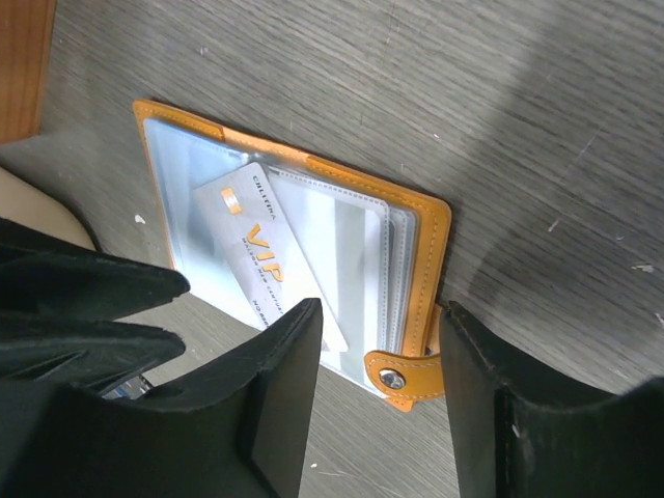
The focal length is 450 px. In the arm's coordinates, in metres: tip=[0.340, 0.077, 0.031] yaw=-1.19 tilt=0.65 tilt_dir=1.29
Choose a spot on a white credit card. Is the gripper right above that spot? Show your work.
White credit card: pixel (241, 210)
Going straight down, the gripper lands at: (397, 290)
Error right in the image ≈ -0.074 m
Error up in the image ≈ 0.015 m
Image right, in the arm's axes = (cos(yaw), sin(yaw)) = (cos(-1.19), sin(-1.19)) = (0.372, -0.928)
Image up, in the arm's axes = (-sin(yaw), cos(yaw)) = (0.928, 0.372)
Move = error right · image right + error up · image up = -0.074 · (0.372, -0.928) + 0.015 · (0.928, 0.372) = (-0.014, 0.074) m
Target = tip + move = (0.340, 0.077) + (-0.014, 0.074) = (0.326, 0.151) m
Distance to move = √((-0.014)² + 0.074²) = 0.075 m
Lined up (within 0.02 m)? 0.075 ≥ 0.02, so no
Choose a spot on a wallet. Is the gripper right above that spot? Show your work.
Wallet: pixel (368, 227)
Going straight down, the gripper lands at: (397, 290)
Error right in the image ≈ -0.010 m
Error up in the image ≈ 0.023 m
Image right, in the arm's axes = (cos(yaw), sin(yaw)) = (cos(-1.19), sin(-1.19)) = (0.372, -0.928)
Image up, in the arm's axes = (-sin(yaw), cos(yaw)) = (0.928, 0.372)
Move = error right · image right + error up · image up = -0.010 · (0.372, -0.928) + 0.023 · (0.928, 0.372) = (0.018, 0.018) m
Target = tip + move = (0.340, 0.077) + (0.018, 0.018) = (0.358, 0.095) m
Distance to move = √(0.018² + 0.018²) = 0.025 m
Lined up (within 0.02 m)? 0.025 ≥ 0.02, so no
